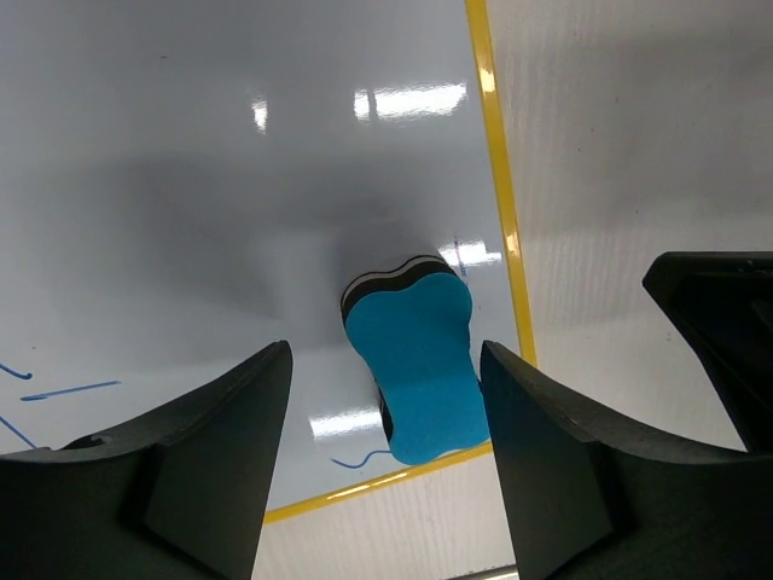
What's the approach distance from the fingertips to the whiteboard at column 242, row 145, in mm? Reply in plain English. The whiteboard at column 242, row 145 lies ahead of the gripper tips, along the gripper axis, by 41 mm.
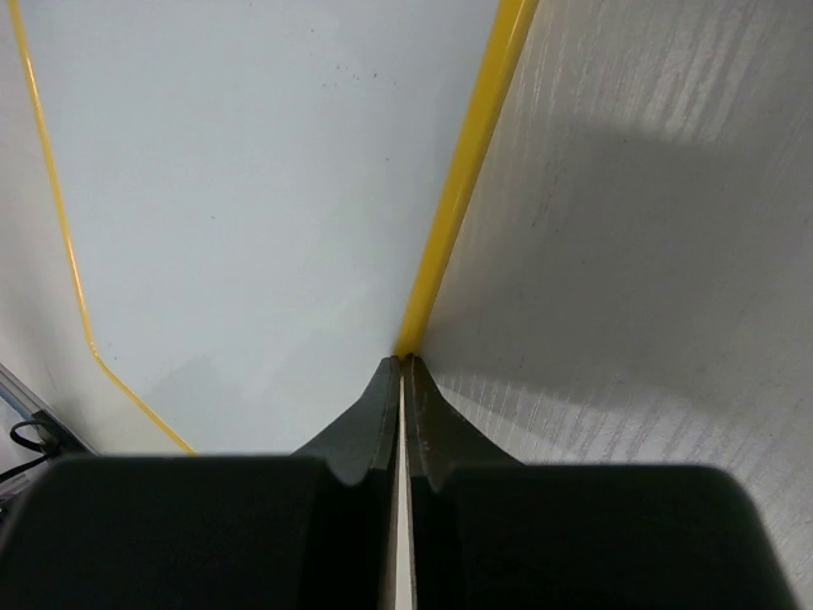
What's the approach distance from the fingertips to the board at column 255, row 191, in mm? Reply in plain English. The board at column 255, row 191 lies ahead of the gripper tips, along the gripper axis, by 51 mm.
